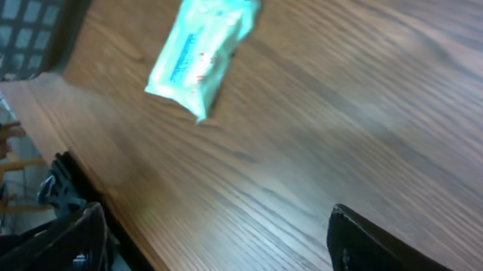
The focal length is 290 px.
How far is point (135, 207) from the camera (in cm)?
37.0
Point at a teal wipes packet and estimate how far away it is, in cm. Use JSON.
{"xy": [216, 12], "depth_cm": 25.8}
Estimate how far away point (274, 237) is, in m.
0.269
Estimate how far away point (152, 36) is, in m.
0.339
